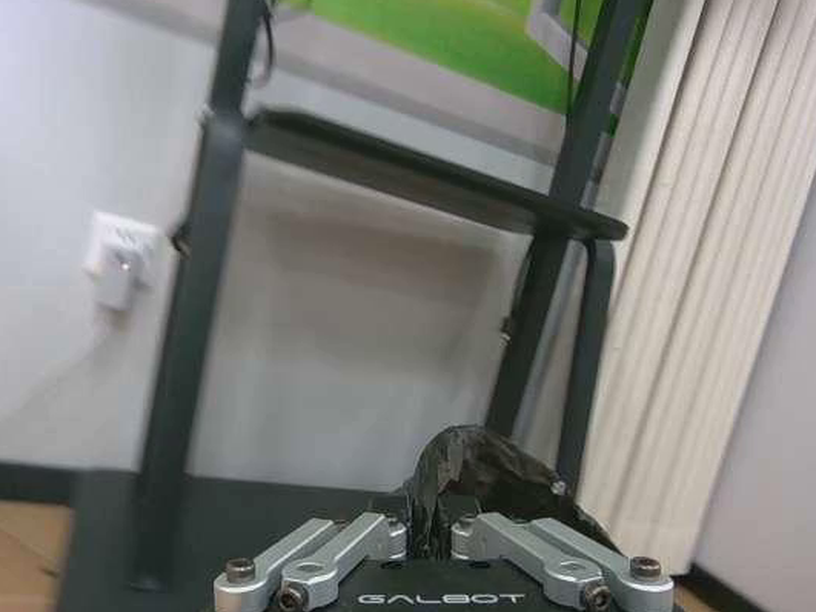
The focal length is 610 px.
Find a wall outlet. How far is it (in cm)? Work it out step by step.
Position in the image: (114, 232)
Edges: (89, 243), (155, 255)
Size in the image = √((155 - 89)² + (255 - 243)²) = 67 px
Actual size ≈ 8.8 cm
Depth = focal length × actual size / size in the image = 610 × 8.8 / 67 = 80.1 cm
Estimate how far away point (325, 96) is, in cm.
88.8
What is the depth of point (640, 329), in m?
0.991
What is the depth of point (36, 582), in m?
0.724
